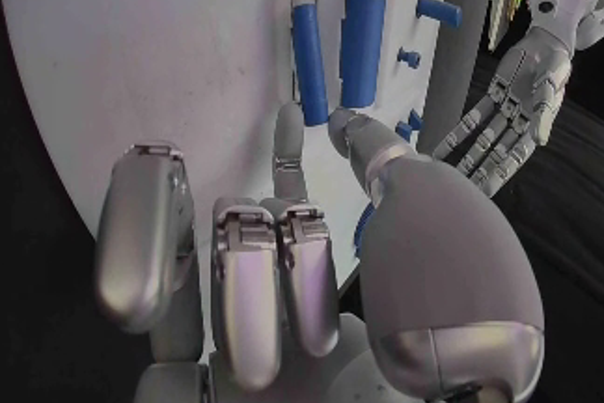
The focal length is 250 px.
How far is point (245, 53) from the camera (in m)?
0.114
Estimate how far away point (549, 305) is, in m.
0.678
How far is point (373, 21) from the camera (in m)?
0.136
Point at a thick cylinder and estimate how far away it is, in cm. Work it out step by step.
Position in the image: (360, 38)
Edge pixels: (341, 43), (379, 46)
Apparent size = √((379 - 341)² + (46 - 43)²) = 38 px
True size ≈ 2.3 cm
Distance from the camera = focal length × true size / apparent size = 250 × 2.3 / 38 = 15.1 cm
